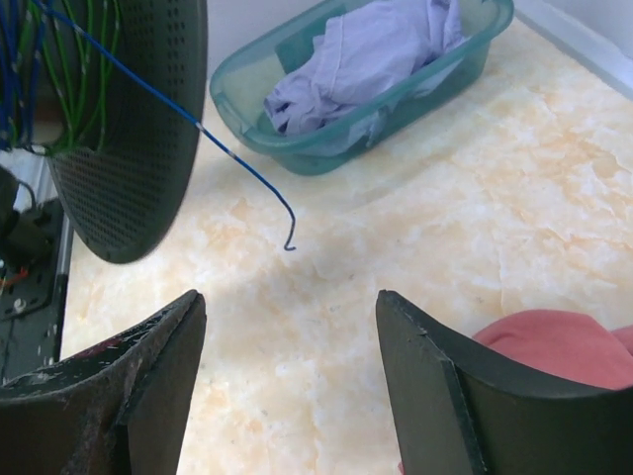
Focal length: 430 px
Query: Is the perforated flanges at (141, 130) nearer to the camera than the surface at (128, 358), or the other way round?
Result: The surface at (128, 358)
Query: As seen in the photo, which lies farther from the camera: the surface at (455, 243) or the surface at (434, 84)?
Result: The surface at (434, 84)
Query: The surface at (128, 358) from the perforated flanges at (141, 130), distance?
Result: 11.2 cm
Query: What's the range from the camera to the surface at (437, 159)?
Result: 50.3 cm
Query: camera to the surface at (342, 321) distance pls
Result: 41.3 cm
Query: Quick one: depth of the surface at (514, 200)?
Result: 44.6 cm
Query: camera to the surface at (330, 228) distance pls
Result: 48.4 cm
